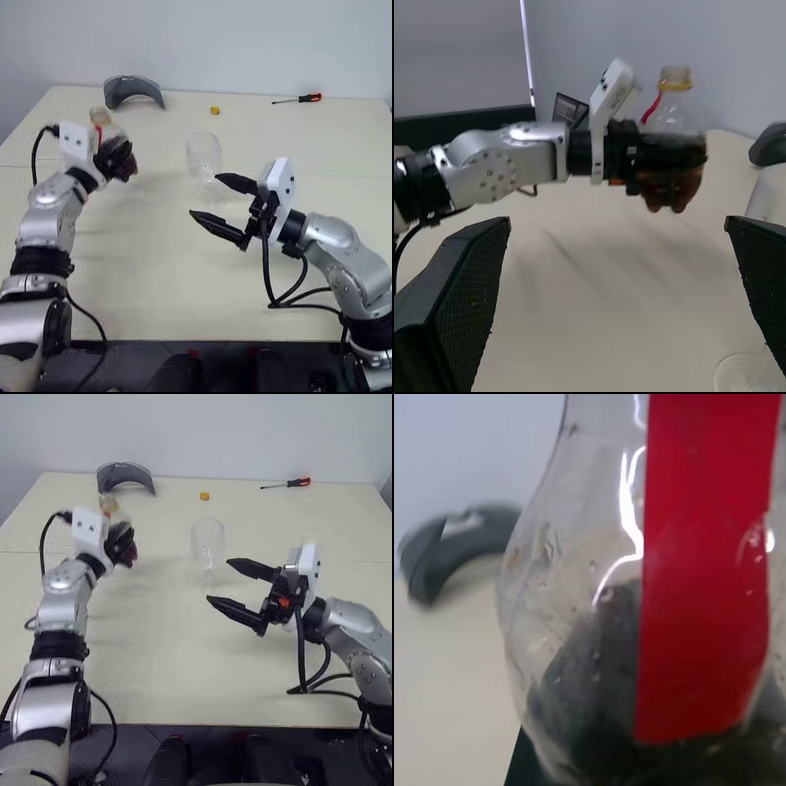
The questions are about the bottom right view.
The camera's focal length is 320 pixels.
Quick one: depth of point (435,563) (cm)? 41.1 centimeters
Distance of point (402,554) from camera < 30 centimeters? (Y/N) N
how about point (423,541), is it farther than 20 centimeters from the camera
(Y/N) Y
Tell me how far into the scene point (444,553) sits, measured from the camera. (in cm) 41.3 centimeters
